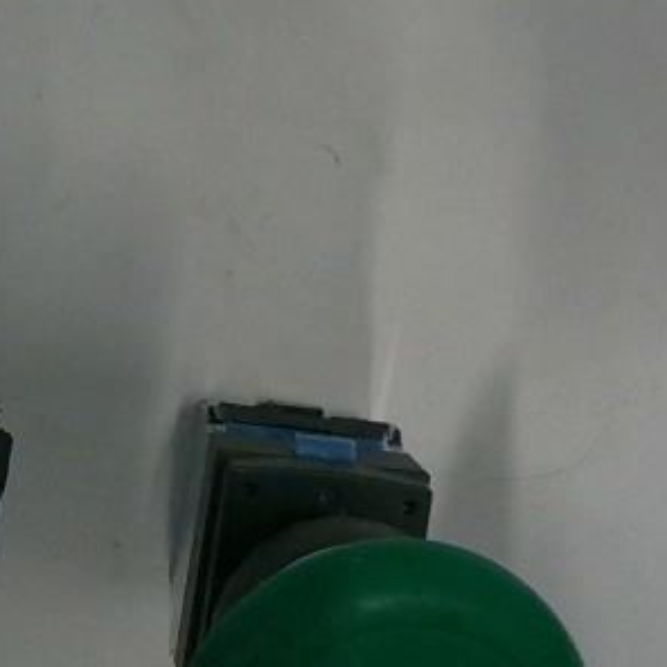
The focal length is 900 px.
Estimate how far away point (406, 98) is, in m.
0.154
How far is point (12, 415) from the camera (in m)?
0.141
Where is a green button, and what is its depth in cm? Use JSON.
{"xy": [390, 638], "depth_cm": 7.7}
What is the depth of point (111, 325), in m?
0.144
